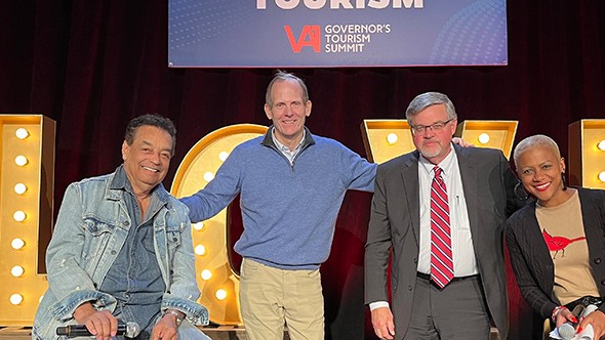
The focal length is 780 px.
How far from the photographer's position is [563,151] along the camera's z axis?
4.92 meters

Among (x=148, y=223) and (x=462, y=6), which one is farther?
(x=462, y=6)

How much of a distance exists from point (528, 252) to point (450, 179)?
0.46 m

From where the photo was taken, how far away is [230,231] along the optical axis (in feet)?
14.4

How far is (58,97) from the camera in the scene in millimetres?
5057

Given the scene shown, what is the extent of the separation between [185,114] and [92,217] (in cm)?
202

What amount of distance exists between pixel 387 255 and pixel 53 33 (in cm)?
295

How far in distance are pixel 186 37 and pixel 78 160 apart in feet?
3.37

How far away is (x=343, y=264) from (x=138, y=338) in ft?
6.63

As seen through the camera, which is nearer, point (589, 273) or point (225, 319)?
point (589, 273)

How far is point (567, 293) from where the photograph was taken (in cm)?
315

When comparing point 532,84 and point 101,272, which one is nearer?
point 101,272

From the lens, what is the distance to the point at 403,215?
308cm

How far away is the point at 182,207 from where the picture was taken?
10.7 feet

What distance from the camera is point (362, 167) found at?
3617mm

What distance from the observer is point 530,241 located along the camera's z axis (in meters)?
3.15

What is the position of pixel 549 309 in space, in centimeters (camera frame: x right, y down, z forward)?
(99, 56, 311)

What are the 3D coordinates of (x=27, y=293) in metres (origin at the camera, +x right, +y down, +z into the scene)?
(-1.48, 0.66, 4.27)

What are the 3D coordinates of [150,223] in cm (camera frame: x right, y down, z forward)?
(-60, 21, 313)

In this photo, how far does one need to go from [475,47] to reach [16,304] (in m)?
3.03

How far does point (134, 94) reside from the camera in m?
4.99
